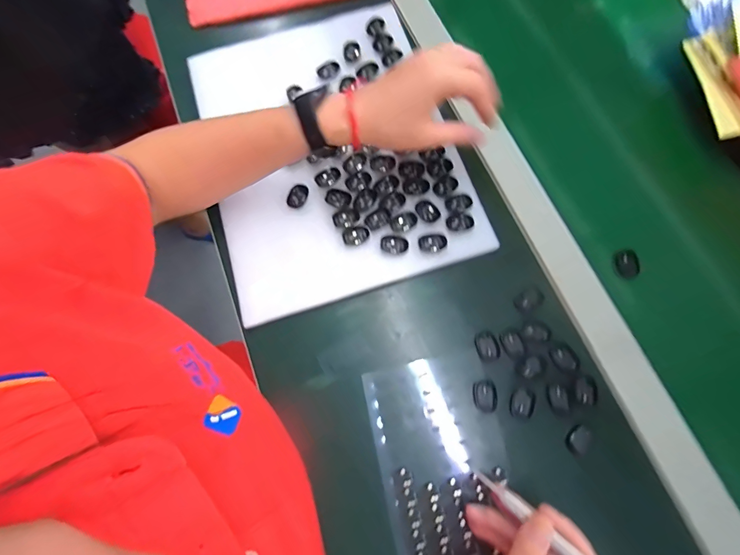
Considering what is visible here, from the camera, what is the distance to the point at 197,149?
33.4 cm

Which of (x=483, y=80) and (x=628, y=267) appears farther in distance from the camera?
(x=628, y=267)

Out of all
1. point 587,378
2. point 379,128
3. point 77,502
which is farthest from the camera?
point 587,378

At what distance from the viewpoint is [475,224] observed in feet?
1.24

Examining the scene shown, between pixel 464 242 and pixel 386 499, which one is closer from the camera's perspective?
pixel 386 499

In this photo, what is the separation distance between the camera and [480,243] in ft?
1.23

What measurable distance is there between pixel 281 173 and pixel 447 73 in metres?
0.19

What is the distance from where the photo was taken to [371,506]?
1.044 ft

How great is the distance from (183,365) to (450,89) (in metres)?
0.29

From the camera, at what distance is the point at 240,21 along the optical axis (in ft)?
1.59

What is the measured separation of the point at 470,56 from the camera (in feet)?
1.01

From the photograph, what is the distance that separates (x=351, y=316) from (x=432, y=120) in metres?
0.19

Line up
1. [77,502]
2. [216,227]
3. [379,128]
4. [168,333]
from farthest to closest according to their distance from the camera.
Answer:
1. [216,227]
2. [379,128]
3. [168,333]
4. [77,502]

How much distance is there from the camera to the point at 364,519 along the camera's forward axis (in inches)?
12.47

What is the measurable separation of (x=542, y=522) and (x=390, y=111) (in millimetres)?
324

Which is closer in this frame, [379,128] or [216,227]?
[379,128]

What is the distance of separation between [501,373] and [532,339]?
0.04 meters

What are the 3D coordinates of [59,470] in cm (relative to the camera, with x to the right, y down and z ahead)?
(-11.9, 7.4, 14.5)

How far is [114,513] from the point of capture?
15.6cm

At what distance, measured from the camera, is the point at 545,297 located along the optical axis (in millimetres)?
363

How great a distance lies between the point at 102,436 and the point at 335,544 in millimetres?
234

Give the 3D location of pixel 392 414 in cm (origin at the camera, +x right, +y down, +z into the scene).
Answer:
(2.1, 12.4, 34.3)

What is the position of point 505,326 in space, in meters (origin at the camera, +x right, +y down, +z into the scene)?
(0.129, 0.046, 0.360)
